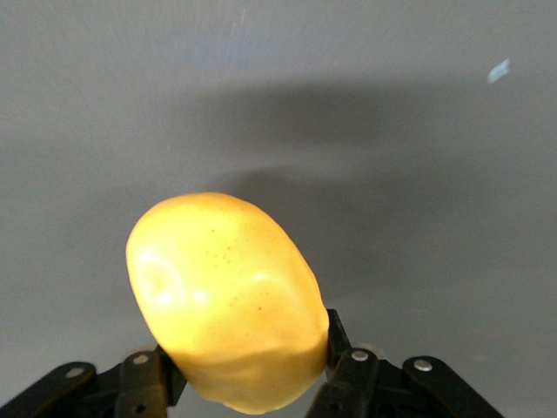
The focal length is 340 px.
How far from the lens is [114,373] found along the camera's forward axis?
11.6 cm

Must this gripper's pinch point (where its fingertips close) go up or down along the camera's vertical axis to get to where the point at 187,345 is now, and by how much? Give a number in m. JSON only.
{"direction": "up", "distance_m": 0.020}

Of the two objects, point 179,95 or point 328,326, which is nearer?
point 328,326

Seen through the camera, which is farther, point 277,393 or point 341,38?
point 341,38

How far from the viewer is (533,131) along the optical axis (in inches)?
6.99

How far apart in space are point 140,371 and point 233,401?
0.04m

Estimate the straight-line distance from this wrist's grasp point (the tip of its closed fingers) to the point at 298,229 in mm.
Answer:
66

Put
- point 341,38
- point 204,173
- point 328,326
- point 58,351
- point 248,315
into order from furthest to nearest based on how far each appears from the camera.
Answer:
point 58,351 > point 204,173 > point 341,38 > point 328,326 > point 248,315

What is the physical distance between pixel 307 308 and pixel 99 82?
0.14 meters

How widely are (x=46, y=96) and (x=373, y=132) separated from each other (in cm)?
16.4

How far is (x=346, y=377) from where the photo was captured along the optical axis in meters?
0.10

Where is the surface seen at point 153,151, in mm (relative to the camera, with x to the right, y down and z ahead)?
(-67, -32, 177)

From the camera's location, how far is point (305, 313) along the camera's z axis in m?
0.11

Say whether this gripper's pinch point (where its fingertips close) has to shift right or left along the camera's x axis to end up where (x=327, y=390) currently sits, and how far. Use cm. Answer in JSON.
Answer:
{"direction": "right", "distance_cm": 2.3}

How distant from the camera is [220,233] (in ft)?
0.35

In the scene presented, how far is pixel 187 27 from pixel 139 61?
2.8cm

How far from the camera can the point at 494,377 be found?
0.26m

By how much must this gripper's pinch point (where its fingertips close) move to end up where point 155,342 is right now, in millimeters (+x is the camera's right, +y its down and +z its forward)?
(-78, 29, 70)

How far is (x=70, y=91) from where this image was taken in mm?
163

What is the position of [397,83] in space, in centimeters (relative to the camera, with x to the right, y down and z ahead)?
(5.7, -6.4, 16.6)

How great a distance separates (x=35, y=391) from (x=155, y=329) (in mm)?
36

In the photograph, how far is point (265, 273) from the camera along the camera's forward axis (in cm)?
10.8

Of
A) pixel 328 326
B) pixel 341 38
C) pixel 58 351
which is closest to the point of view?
pixel 328 326

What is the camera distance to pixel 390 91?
16.7 cm

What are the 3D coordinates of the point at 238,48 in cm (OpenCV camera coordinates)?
(-2.0, -7.7, 15.7)

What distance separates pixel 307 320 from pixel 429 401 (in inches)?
1.66

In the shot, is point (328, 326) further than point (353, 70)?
No
